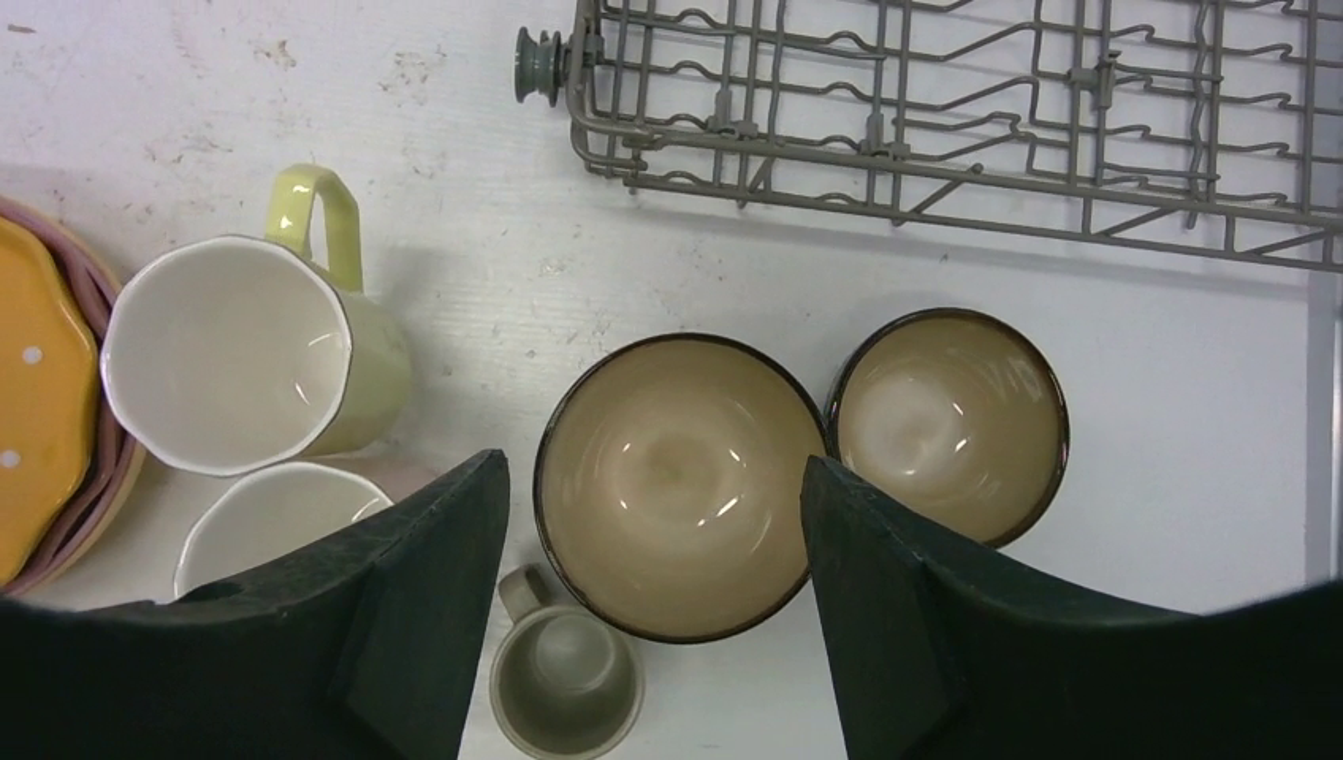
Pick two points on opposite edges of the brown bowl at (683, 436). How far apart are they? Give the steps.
Actual size ≈ 13.0 cm
Opposite edges: (656, 641), (694, 334)
Apparent size = √((694 − 656)² + (641 − 334)²) = 309 px
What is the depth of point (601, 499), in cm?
32.8
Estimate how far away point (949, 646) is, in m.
0.073
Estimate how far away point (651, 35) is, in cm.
36.5
